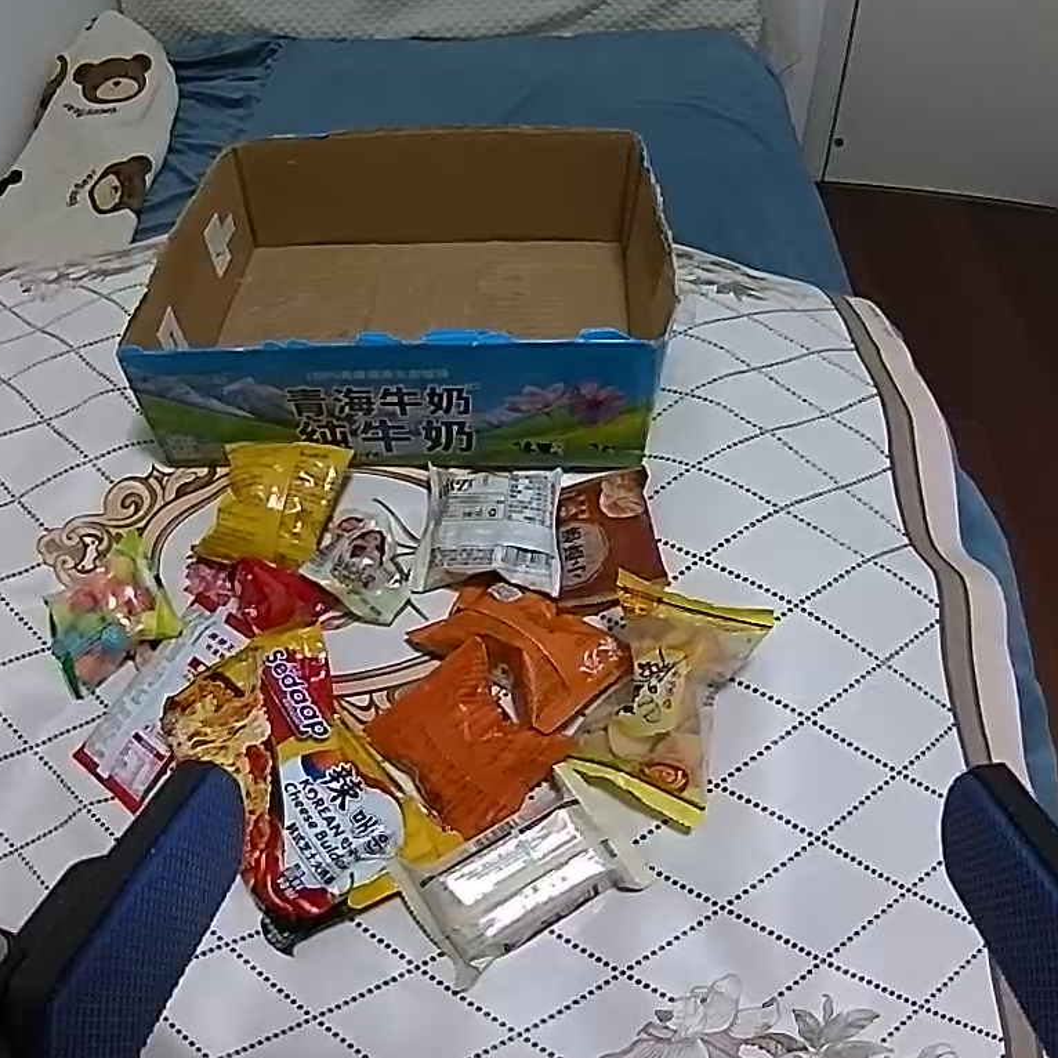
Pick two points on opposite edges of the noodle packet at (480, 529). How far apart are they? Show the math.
Actual size ≈ 8.1 cm
Edge pixels: (427, 528), (555, 531)
Size in the image = √((555 − 427)² + (531 − 528)²) = 128 px
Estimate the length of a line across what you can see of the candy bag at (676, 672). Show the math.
Actual size ≈ 11.3 cm
Edge pixels: (641, 803), (696, 599)
Size in the image = √((696 − 641)² + (803 − 599)²) = 211 px
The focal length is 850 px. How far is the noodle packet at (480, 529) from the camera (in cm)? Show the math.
Depth = focal length × actual size ÷ size in the image = 850 × 8.1 ÷ 128 = 53.8 cm
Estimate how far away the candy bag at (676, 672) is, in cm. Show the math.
Depth = focal length × actual size ÷ size in the image = 850 × 11.3 ÷ 211 = 45.5 cm
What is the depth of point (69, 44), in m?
1.418
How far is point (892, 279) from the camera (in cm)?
194.8
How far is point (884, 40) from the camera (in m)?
1.857
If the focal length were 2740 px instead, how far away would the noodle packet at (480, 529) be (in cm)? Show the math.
Depth = focal length × actual size ÷ size in the image = 2740 × 8.1 ÷ 128 = 173.4 cm
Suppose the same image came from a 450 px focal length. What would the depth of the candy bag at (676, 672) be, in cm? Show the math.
Depth = focal length × actual size ÷ size in the image = 450 × 11.3 ÷ 211 = 24.1 cm
